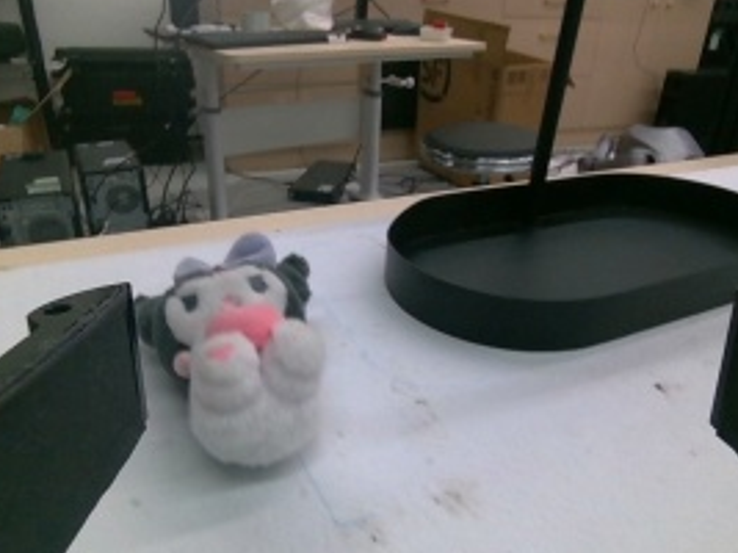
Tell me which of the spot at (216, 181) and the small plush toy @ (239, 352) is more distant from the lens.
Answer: spot at (216, 181)
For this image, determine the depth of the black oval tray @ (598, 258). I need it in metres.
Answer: 0.403
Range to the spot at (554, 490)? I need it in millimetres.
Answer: 216
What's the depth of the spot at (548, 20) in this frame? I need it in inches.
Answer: 111.3
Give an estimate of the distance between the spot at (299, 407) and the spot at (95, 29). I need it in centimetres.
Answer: 309.2
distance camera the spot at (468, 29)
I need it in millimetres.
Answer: 2204
